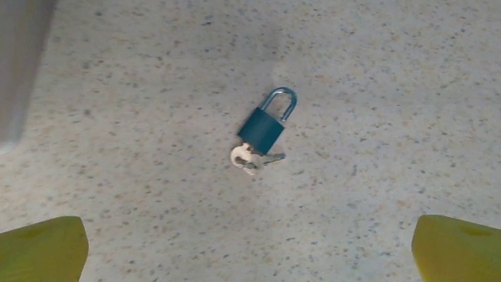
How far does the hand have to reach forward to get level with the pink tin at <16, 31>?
10.6 centimeters along the approach axis.
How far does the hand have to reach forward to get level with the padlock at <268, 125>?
13.0 centimeters along the approach axis.
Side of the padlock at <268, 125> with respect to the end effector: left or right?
Right!
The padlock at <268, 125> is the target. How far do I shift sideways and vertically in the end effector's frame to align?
The alignment correction needed for the padlock at <268, 125> in the gripper's frame is 1.5 centimeters to the right and 3.7 centimeters down.
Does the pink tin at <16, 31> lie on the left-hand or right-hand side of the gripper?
Left, that's it.
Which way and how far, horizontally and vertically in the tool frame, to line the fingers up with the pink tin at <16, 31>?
You'd move 12.4 centimeters to the left and 3.3 centimeters up.
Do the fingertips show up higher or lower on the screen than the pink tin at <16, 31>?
In the 2D image, the fingertips appear lower than the pink tin at <16, 31>.
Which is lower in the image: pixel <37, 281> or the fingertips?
In the image, pixel <37, 281> appears lower than the fingertips.
